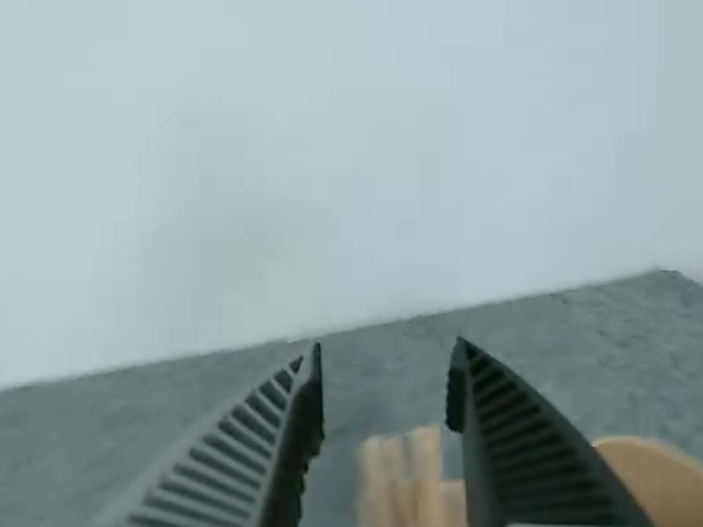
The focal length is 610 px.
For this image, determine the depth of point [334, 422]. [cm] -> It's roughly 46.3 centimetres from the lens.
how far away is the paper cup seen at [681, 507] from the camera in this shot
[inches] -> Looks like 10.2 inches.
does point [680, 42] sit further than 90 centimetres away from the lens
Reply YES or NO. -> NO
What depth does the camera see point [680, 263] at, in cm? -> It's about 71.1 centimetres away.
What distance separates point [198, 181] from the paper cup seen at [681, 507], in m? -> Just about 0.320 metres.
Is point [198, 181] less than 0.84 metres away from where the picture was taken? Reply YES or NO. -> YES
